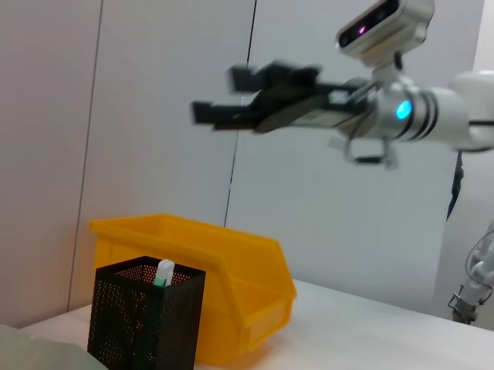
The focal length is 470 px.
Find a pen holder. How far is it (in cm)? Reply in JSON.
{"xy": [144, 324], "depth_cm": 38.9}
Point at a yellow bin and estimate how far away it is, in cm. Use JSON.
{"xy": [249, 290], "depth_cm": 59.6}
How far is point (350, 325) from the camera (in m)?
0.683
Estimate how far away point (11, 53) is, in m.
0.470
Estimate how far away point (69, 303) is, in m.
0.599
